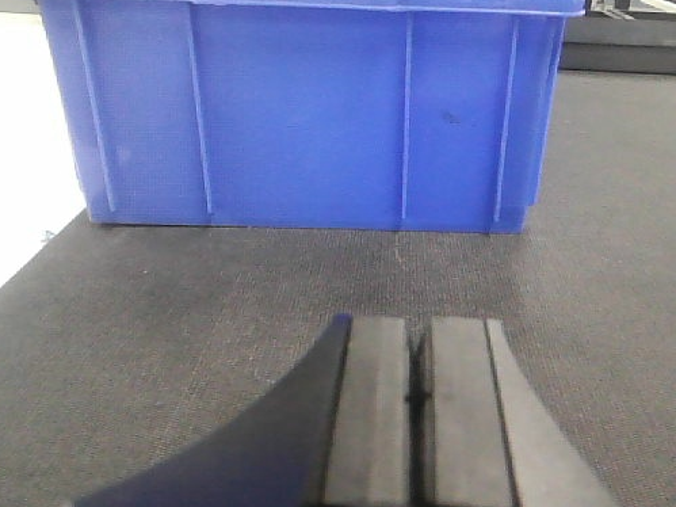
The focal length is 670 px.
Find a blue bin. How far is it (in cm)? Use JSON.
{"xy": [262, 83], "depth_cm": 42.9}
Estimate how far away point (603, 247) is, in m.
0.48
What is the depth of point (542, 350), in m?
0.36
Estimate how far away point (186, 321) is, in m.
0.37
